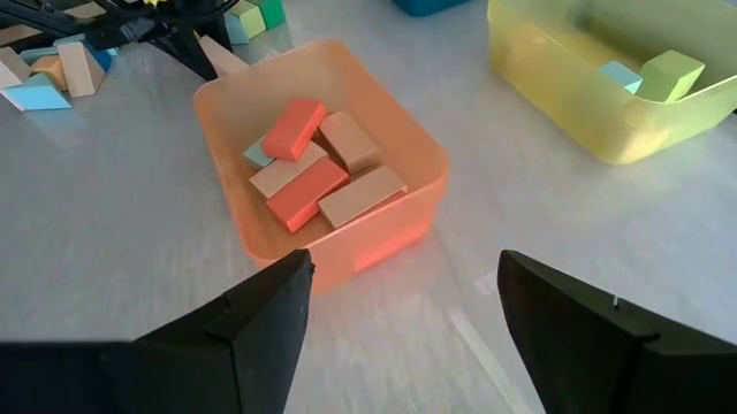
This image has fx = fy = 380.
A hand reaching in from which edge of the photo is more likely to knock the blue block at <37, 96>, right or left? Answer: left
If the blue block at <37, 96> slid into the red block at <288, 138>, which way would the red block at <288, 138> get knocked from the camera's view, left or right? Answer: right
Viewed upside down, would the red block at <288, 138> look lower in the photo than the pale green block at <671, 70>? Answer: no
